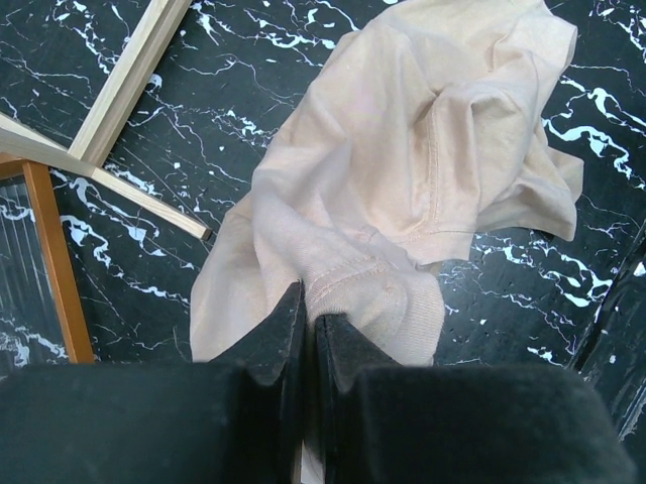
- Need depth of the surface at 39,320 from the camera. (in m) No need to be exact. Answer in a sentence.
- The surface at 39,320 sits about 0.40 m away.
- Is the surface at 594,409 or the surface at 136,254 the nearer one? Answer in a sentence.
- The closer one is the surface at 594,409.
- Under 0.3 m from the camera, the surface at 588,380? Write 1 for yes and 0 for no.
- 0
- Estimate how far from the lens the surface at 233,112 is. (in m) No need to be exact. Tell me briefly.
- 0.40 m.
